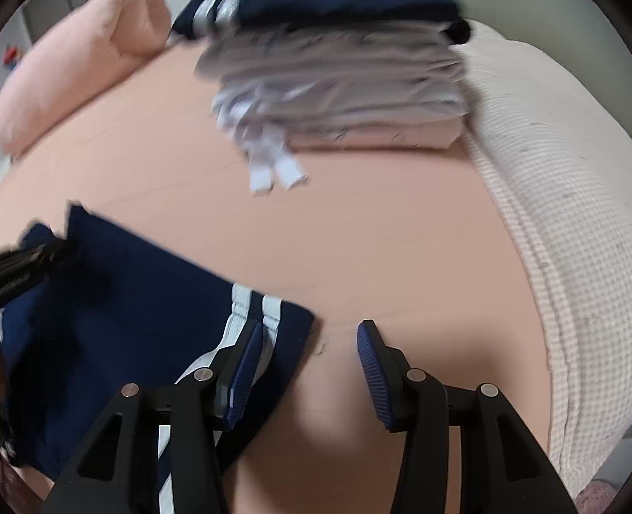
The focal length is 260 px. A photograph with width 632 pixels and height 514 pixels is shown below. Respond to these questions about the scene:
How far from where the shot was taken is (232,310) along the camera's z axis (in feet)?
0.390

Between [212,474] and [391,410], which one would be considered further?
[391,410]

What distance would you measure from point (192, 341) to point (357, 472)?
0.107m

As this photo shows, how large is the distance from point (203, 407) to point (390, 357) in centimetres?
6.8

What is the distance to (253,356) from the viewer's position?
0.090 metres

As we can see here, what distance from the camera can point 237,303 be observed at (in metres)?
0.120

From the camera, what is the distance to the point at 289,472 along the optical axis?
0.311 ft

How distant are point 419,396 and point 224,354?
67mm

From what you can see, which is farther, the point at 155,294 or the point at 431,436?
the point at 155,294

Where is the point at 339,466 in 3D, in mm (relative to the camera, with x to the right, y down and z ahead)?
(13, 104, 96)

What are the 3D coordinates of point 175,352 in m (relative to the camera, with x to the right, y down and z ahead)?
(-0.069, 0.046, 0.106)

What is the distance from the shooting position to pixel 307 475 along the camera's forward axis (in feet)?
0.308

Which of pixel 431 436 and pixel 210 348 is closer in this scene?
pixel 431 436

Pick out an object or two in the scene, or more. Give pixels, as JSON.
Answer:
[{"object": "white waffle blanket", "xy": [539, 198]}]

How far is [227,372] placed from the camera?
0.235 ft

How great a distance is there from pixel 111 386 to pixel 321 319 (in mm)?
124

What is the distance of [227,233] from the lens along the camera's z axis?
149mm

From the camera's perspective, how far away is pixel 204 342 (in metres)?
0.111
